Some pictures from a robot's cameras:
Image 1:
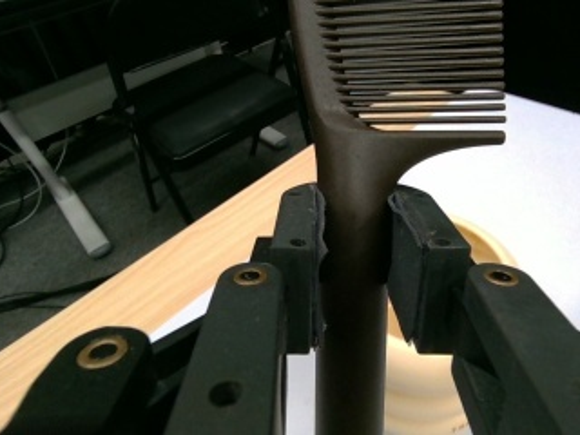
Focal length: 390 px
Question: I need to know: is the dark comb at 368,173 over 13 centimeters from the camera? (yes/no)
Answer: no

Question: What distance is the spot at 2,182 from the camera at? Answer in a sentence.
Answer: From the viewpoint of this photo, the spot at 2,182 is 170.9 centimeters away.

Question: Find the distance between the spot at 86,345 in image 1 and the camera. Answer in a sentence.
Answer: The spot at 86,345 in image 1 sits 6.3 centimeters from the camera.

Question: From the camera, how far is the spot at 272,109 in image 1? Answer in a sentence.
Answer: The image puts the spot at 272,109 in image 1 at a depth of 101.2 centimeters.

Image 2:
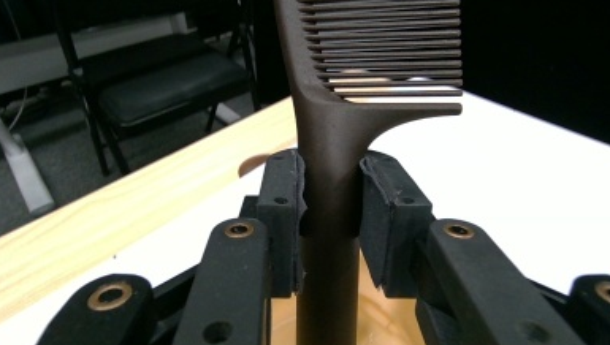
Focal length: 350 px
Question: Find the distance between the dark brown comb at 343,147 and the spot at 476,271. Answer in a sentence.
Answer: The estimated distance from the spot at 476,271 to the dark brown comb at 343,147 is 4.9 centimeters.

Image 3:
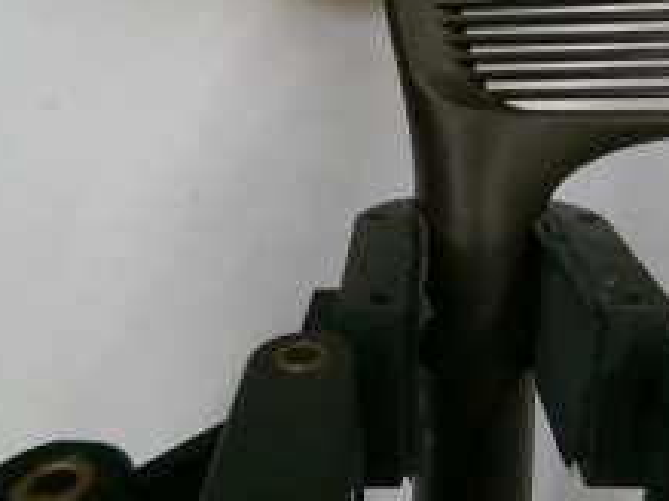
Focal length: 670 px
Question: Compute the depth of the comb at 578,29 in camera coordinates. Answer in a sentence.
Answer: The comb at 578,29 lies at roughly 8.7 centimeters from the camera.

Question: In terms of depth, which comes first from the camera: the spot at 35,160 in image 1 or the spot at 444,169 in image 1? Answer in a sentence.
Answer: Of the spot at 35,160 in image 1 and the spot at 444,169 in image 1, the camera is closer to the spot at 444,169 in image 1.

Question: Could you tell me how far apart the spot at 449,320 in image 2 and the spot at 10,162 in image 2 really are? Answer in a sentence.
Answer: The distance of the spot at 449,320 in image 2 from the spot at 10,162 in image 2 is about 161.5 centimeters.

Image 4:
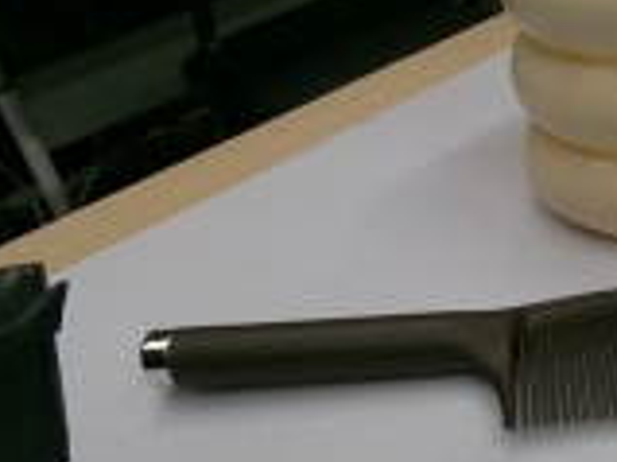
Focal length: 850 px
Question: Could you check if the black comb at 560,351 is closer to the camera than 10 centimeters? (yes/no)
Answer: no

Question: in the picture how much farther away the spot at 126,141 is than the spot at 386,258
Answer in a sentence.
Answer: Behind the spot at 386,258, at a greater camera distance, sits the spot at 126,141, by 181.8 centimeters.

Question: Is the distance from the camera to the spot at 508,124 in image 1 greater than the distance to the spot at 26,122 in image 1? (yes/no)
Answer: no

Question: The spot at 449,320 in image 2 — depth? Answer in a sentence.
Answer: The spot at 449,320 in image 2 lies at roughly 6.9 centimeters from the camera.

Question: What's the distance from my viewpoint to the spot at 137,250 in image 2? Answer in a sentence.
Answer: Measured from the camera, the spot at 137,250 in image 2 is 23.6 centimeters away.

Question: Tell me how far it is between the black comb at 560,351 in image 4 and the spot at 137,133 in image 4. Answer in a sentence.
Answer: distance from the black comb at 560,351 in image 4 to the spot at 137,133 in image 4 is roughly 199.3 centimeters

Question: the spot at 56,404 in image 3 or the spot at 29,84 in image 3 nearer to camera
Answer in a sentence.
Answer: The nearer to the camera, of the spot at 56,404 in image 3 and the spot at 29,84 in image 3, is the spot at 56,404 in image 3.

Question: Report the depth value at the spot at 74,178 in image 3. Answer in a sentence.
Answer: As far as I can tell, the spot at 74,178 in image 3 is 20.7 centimeters from the camera.

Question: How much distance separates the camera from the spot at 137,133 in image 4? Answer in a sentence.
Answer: The distance between the lens and the spot at 137,133 in image 4 is 214.4 centimeters.

